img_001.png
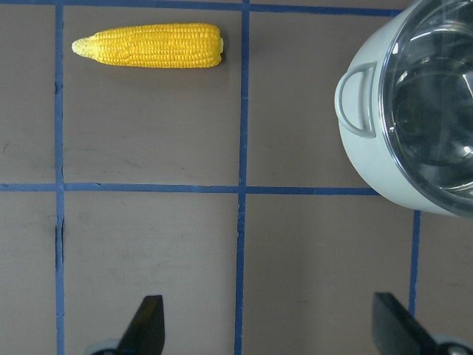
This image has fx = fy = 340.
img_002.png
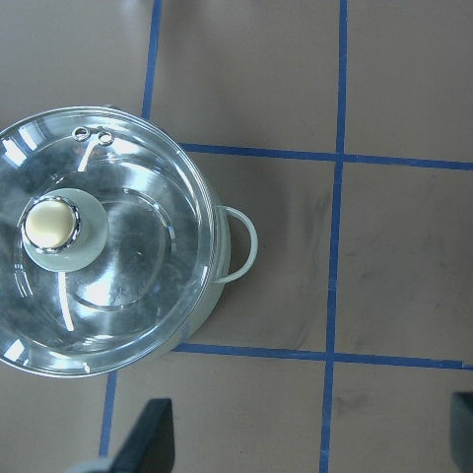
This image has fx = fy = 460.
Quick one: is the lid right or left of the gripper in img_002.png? left
